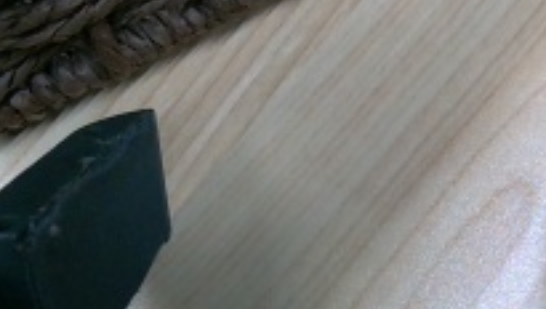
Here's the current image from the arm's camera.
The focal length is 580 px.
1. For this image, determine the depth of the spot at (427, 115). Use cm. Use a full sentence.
Along the camera's viewing axis, the spot at (427, 115) is 10.9 cm out.
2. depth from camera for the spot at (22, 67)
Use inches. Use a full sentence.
From where the picture was taken, the spot at (22, 67) is about 4.2 in away.
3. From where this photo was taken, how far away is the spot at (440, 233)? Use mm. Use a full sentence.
The distance from the camera to the spot at (440, 233) is 100 mm.
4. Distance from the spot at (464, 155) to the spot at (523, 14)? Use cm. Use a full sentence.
The spot at (523, 14) and the spot at (464, 155) are 3.6 cm apart.
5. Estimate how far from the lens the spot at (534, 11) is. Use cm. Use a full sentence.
From the viewpoint of this photo, the spot at (534, 11) is 11.6 cm away.
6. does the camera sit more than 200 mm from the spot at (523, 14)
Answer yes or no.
no
